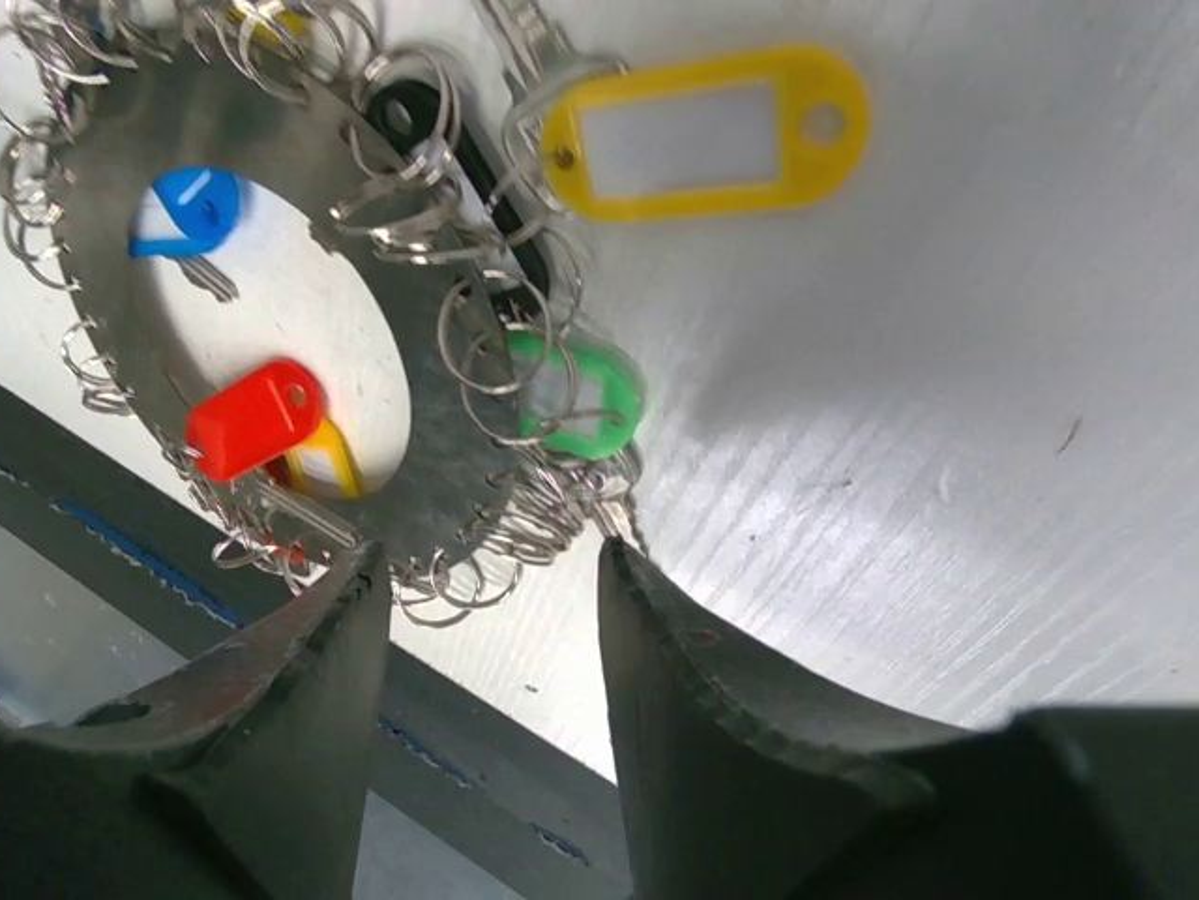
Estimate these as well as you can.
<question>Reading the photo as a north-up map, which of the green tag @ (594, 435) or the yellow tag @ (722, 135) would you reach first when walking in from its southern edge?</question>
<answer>the green tag</answer>
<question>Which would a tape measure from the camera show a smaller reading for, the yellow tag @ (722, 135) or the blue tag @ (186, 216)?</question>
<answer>the yellow tag</answer>
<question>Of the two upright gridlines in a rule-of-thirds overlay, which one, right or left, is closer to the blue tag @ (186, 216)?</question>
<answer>left</answer>
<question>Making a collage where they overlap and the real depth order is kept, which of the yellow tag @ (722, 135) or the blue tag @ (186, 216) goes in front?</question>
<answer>the yellow tag</answer>
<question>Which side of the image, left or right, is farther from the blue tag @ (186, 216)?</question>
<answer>right</answer>
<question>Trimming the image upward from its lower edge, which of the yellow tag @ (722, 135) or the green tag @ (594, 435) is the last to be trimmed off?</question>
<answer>the yellow tag</answer>
